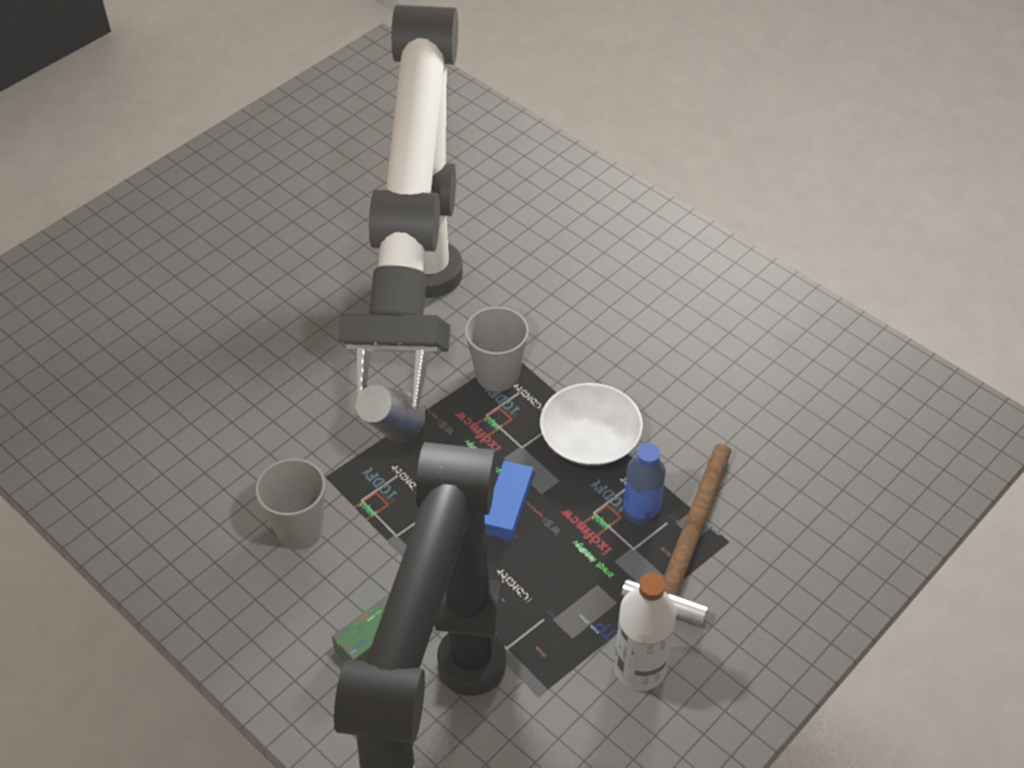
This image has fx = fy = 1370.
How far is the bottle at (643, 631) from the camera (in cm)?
162.4
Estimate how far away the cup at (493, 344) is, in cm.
197.1
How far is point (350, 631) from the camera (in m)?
1.73
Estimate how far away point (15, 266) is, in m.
2.19
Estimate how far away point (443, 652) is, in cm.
171.6
